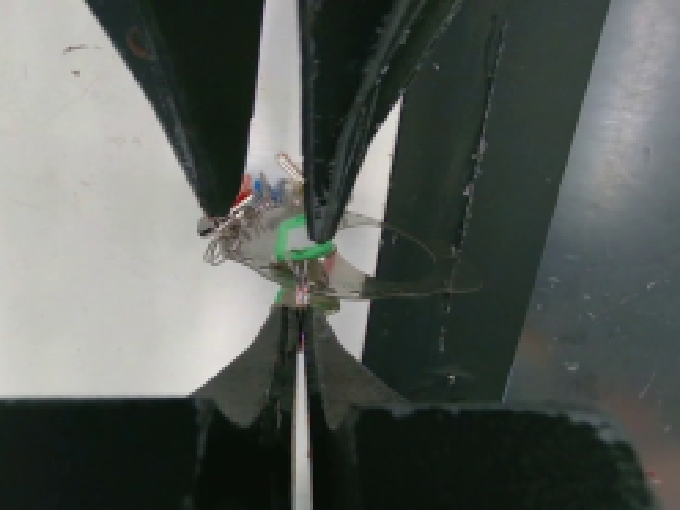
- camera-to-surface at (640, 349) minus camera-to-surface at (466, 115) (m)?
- The gap is 0.064 meters.
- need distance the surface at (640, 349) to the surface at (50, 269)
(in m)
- Looks like 0.502 meters.
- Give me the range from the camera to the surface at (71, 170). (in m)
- Its depth is about 0.342 meters.
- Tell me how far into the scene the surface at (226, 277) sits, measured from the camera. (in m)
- Close to 0.374 meters.
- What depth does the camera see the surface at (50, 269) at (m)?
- The depth is 0.366 meters.
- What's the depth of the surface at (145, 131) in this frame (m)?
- Looks like 0.335 meters.
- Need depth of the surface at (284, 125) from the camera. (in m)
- That's 0.337 meters.
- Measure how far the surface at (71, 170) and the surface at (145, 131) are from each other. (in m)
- My estimate is 0.068 meters.
